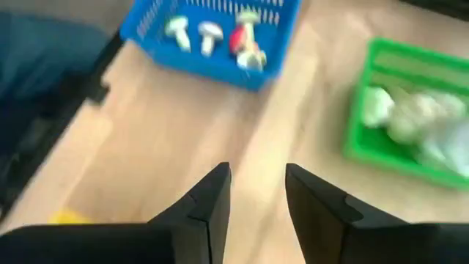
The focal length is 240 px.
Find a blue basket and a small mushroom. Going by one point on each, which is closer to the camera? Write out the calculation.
Blue basket: at (142, 28), depth ≈ 23.7 cm
Small mushroom: at (176, 26), depth ≈ 26.4 cm
Depths: 23.7 < 26.4
Closer to the camera: blue basket
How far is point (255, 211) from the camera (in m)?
0.225
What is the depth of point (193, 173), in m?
0.236
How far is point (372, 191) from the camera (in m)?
0.231
